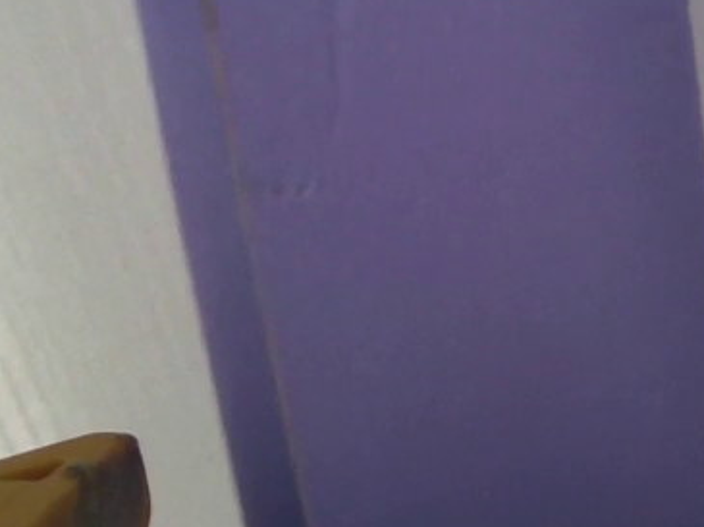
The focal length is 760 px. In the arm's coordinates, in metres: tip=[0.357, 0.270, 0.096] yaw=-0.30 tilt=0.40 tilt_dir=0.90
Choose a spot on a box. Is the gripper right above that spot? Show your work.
Box: at (456, 211)
Spot straight below the gripper: (428, 476)
Offset right in the image ≈ -0.002 m
Offset up in the image ≈ 0.036 m
Image right, in the arm's axes = (cos(yaw), sin(yaw)) = (cos(-0.30), sin(-0.30)) = (0.955, -0.296)
Image up, in the arm's axes = (-sin(yaw), cos(yaw)) = (0.296, 0.955)
Move = offset right × image right + offset up × image up = -0.002 × (0.955, -0.296) + 0.036 × (0.296, 0.955) = (0.009, 0.035) m
New position = tip + move = (0.357, 0.270) + (0.009, 0.035) = (0.366, 0.305) m
Length of the move = √(0.009² + 0.035²) = 0.036 m
Lined up (within 0.02 m)? 0.036 ≥ 0.02, so no
